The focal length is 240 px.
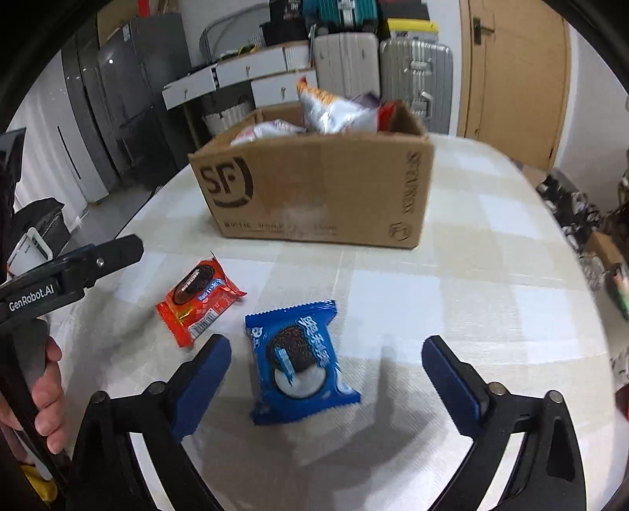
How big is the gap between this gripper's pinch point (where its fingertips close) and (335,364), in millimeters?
17

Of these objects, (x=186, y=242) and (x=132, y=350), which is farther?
(x=186, y=242)

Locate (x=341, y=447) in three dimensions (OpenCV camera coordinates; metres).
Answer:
(0.010, 0.106, 0.118)

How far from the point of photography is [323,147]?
0.152 metres

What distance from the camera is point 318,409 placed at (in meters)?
0.122

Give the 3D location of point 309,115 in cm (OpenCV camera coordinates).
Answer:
(-1.2, -12.3, 16.0)

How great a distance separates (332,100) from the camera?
0.159 metres

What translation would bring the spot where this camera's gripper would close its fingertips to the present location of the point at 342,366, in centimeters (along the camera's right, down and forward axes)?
(1.0, 2.6, 2.4)

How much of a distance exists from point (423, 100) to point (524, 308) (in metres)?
1.293

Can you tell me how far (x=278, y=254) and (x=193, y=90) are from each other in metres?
1.502

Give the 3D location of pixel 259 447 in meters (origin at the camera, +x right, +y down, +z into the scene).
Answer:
(-0.042, 0.111, 0.120)

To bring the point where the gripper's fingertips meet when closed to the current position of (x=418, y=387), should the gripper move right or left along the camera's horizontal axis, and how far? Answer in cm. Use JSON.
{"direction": "right", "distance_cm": 6.0}

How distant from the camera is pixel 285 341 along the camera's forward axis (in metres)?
0.144

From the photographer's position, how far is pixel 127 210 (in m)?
1.516

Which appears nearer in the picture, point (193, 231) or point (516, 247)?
point (516, 247)

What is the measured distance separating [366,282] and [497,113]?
2021 millimetres

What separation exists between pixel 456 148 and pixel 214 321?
1.598 feet

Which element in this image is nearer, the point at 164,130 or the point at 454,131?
the point at 164,130

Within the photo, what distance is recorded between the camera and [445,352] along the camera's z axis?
9.1cm

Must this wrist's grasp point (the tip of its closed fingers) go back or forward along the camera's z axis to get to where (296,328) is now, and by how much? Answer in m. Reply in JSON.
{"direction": "forward", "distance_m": 0.021}

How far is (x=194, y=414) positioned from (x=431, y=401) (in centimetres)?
13.6

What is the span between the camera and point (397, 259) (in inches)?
8.22

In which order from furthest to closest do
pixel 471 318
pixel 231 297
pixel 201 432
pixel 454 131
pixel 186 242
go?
pixel 454 131 → pixel 186 242 → pixel 231 297 → pixel 471 318 → pixel 201 432

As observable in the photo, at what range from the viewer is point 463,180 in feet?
0.960

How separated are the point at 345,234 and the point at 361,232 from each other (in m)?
0.014

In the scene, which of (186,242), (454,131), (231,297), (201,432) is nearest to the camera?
(201,432)

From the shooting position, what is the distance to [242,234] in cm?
24.0
